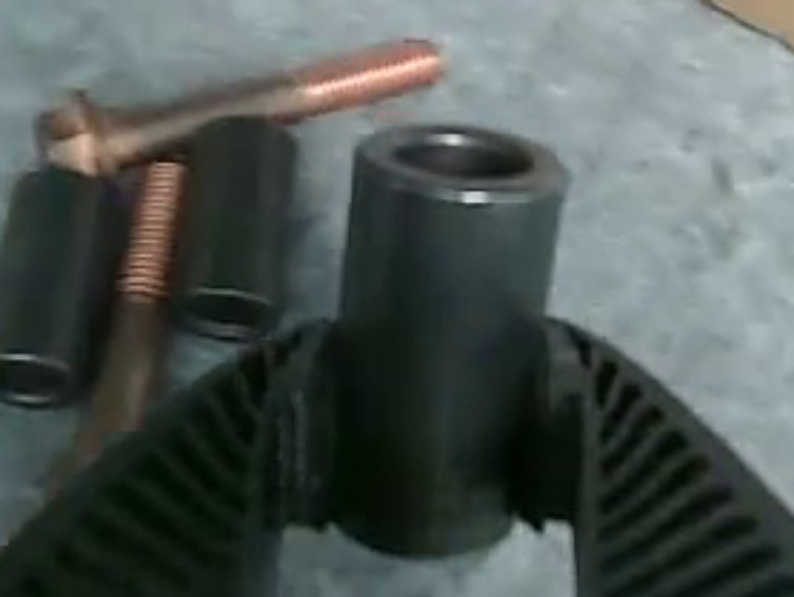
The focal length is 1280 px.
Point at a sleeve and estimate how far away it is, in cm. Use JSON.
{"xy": [446, 298], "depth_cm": 11.0}
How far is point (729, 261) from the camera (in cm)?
23.4
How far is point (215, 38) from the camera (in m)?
0.245
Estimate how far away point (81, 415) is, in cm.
19.6
